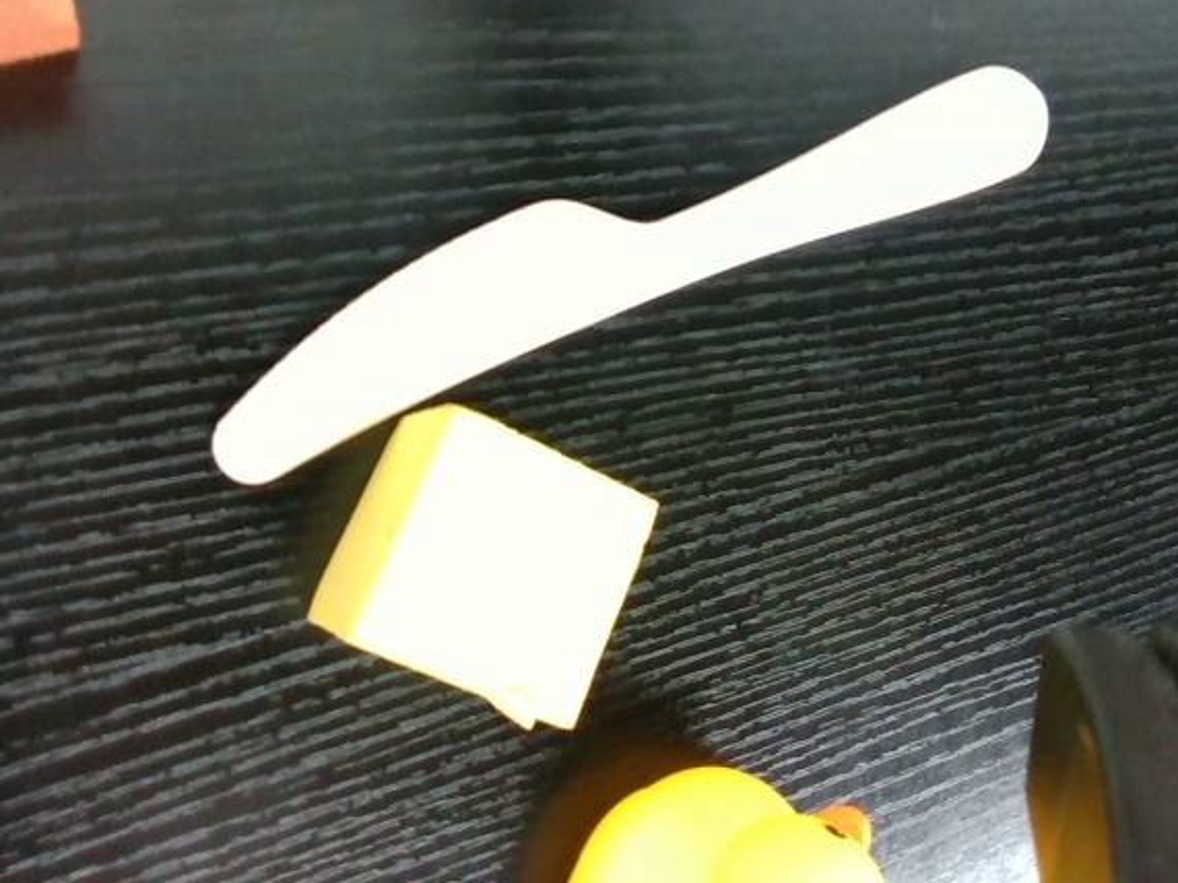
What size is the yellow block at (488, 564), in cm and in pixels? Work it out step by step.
Real size ≈ 3.5 cm
Endpoints: (434, 678), (545, 445)
Apparent size = √((545 − 434)² + (678 − 445)²) = 258 px
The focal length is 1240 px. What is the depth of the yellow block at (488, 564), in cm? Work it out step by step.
Distance from the camera = focal length × real size / apparent size = 1240 × 3.5 / 258 = 16.8 cm
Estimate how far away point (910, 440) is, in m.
0.250
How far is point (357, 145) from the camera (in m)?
0.209
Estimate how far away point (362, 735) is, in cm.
19.9
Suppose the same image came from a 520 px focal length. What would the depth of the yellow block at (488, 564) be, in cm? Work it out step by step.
Distance from the camera = focal length × real size / apparent size = 520 × 3.5 / 258 = 7.1 cm
